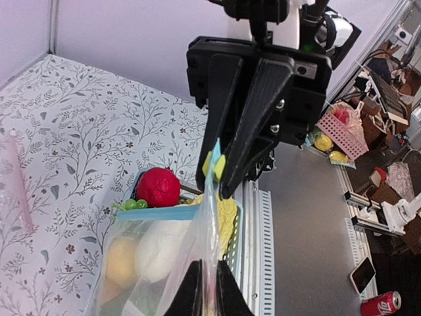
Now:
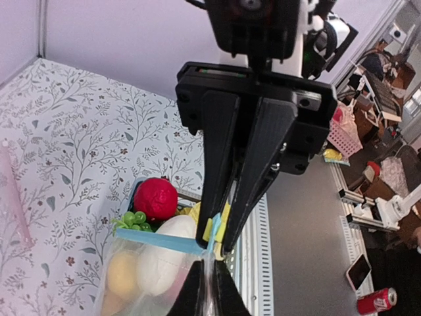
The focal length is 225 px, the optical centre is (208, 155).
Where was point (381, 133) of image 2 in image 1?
[389, 140]
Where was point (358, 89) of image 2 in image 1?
[364, 91]
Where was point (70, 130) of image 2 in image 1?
[77, 123]
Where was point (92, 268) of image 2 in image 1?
[91, 257]
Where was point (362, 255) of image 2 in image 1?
[367, 258]
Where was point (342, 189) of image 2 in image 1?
[347, 192]
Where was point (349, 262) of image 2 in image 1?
[353, 264]
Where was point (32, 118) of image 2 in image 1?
[40, 110]
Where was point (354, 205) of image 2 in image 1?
[360, 208]
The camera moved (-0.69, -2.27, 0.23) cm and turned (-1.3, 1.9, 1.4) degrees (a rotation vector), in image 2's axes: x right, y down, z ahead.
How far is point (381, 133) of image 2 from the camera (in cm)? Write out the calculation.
Match in image 1: (389, 140)
Lens distortion: too large to triangulate
Estimated depth ≈ 352.1 cm
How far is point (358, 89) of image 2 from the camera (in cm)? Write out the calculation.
Match in image 1: (364, 91)
Lens distortion: too large to triangulate
Estimated depth ≈ 66.4 cm
